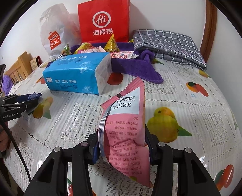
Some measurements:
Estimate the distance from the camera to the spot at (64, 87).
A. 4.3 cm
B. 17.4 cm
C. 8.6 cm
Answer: B
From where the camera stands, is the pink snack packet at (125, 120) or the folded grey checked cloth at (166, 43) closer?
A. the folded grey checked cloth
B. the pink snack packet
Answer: B
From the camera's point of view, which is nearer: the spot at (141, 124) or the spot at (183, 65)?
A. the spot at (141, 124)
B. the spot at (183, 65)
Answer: A
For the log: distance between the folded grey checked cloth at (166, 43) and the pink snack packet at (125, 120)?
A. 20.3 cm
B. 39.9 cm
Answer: B
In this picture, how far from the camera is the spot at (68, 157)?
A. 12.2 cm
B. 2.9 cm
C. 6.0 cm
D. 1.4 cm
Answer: C
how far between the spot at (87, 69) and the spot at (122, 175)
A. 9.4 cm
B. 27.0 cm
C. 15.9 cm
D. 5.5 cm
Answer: C
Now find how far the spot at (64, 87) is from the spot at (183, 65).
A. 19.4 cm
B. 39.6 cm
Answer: B
